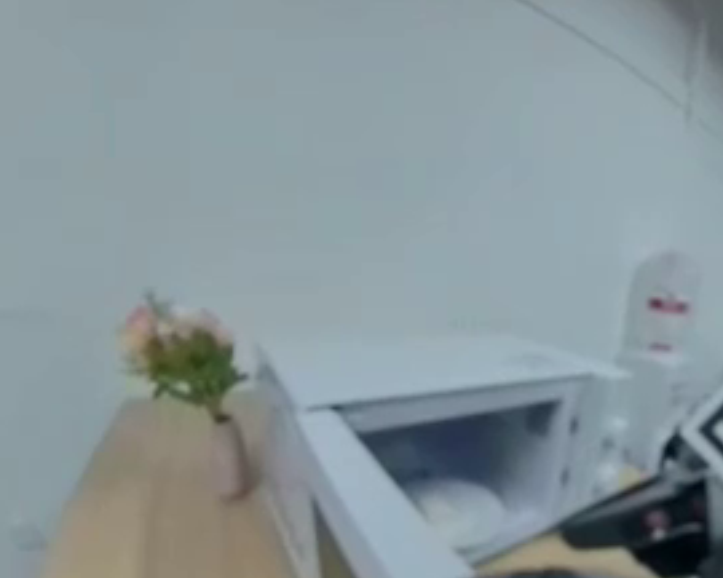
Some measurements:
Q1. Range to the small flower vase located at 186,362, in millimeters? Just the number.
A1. 566

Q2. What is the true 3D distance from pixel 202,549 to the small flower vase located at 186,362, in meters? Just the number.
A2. 0.240

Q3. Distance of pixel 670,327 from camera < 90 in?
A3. Yes

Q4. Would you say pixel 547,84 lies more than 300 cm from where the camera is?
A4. No

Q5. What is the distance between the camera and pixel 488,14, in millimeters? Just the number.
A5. 1318

